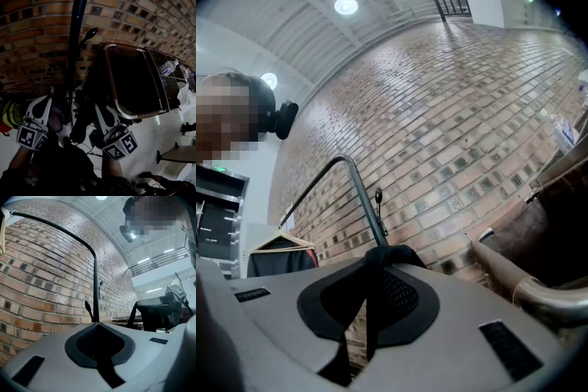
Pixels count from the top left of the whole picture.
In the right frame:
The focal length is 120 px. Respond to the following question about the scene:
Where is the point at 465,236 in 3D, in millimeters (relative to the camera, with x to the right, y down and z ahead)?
(265, 143, 374)

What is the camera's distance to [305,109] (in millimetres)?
2054

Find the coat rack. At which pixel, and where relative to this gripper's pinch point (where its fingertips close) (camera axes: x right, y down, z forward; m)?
(360,189), offset (-0.064, -0.071, 0.214)

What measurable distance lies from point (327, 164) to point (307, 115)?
8.028 feet

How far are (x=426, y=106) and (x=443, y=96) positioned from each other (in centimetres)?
13.0

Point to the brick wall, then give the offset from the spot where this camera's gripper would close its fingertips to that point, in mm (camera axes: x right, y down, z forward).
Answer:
(458, 137), offset (323, -305, 356)

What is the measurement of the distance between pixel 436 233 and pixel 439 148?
356 mm

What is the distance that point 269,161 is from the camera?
1964mm

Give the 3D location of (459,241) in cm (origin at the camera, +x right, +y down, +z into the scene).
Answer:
(24.4, 16.0, 37.8)

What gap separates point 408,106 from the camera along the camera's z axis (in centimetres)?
61.8

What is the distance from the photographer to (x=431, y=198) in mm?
455

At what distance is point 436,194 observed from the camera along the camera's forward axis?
17.73 inches

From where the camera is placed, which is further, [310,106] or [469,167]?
[310,106]

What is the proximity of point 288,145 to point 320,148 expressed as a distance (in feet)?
6.083

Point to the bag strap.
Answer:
(371, 310)

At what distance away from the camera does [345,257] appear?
0.552 metres

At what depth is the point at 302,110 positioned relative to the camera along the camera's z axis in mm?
2199

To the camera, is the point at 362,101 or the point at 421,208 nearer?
the point at 421,208

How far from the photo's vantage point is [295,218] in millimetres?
882

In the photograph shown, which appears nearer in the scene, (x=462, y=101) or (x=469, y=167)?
(x=469, y=167)
